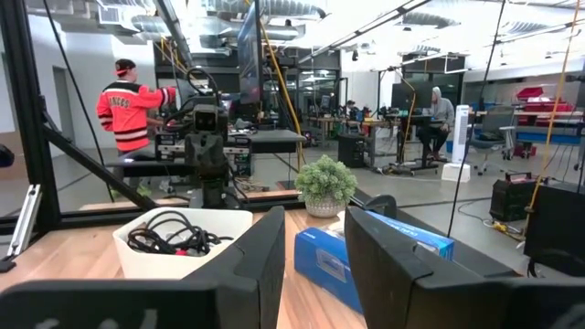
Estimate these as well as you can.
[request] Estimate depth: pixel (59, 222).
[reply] That's 0.659 meters.
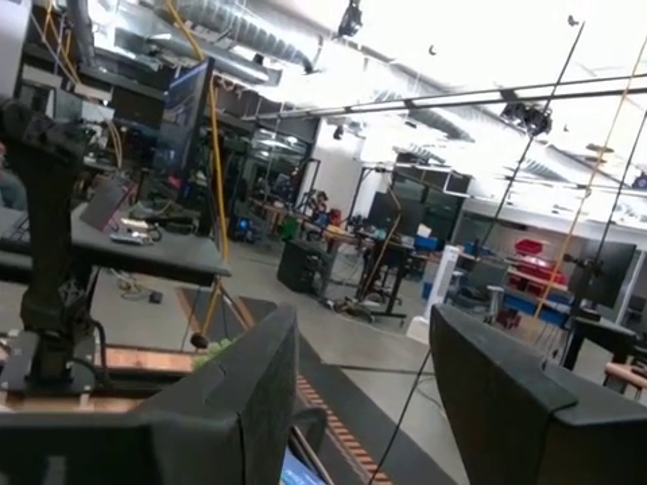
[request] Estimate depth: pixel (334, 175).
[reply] That's 5.284 meters.
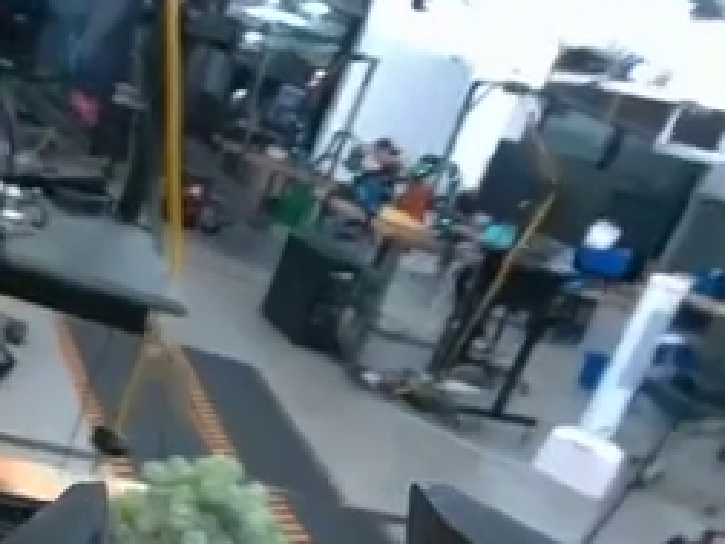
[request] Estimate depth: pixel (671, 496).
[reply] That's 5.006 meters.
